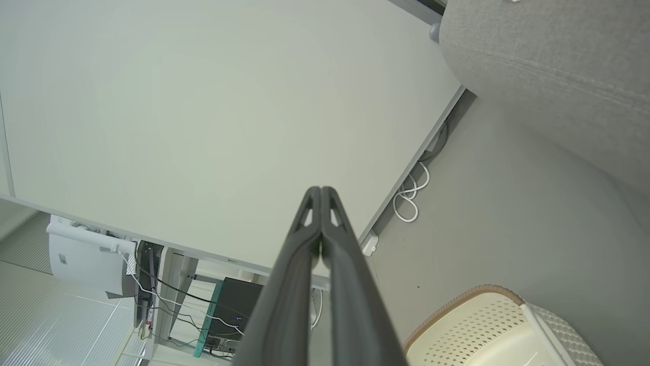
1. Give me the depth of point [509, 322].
0.413 m
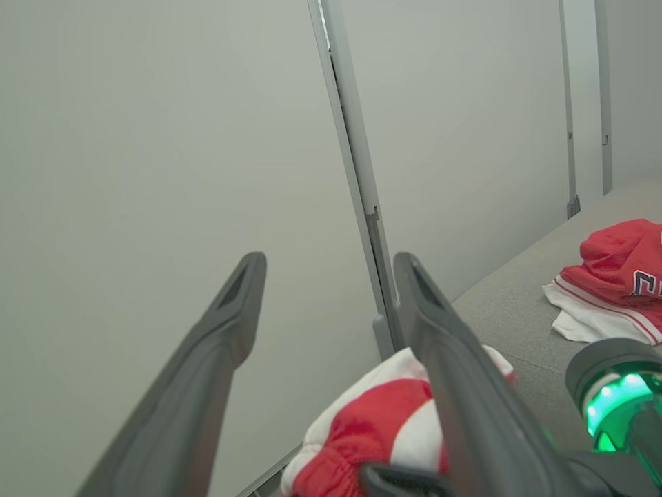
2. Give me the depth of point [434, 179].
0.897 m
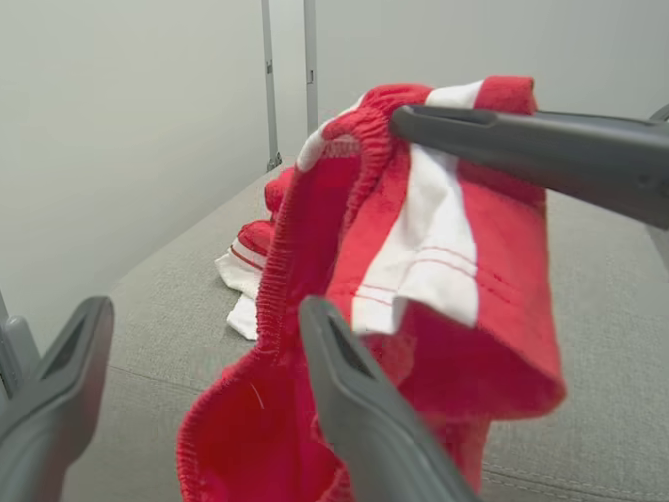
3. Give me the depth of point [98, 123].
0.781 m
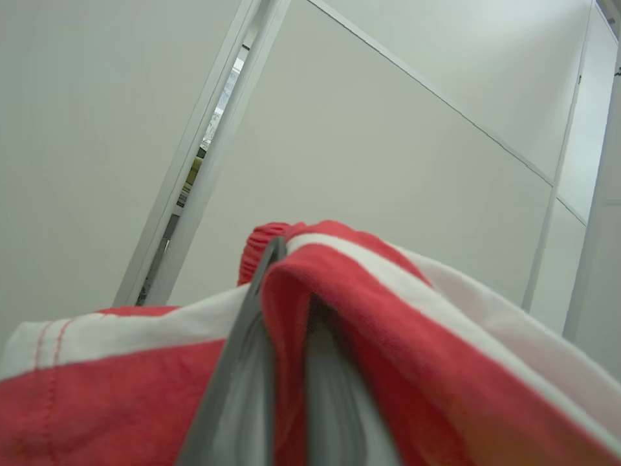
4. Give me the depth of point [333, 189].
0.661 m
